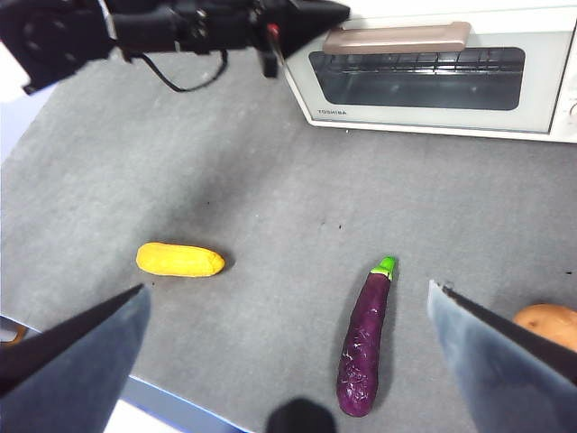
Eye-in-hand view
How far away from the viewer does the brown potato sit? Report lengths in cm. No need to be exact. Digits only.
35
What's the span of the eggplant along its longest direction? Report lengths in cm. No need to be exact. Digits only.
15
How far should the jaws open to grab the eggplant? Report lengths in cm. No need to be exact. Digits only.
3
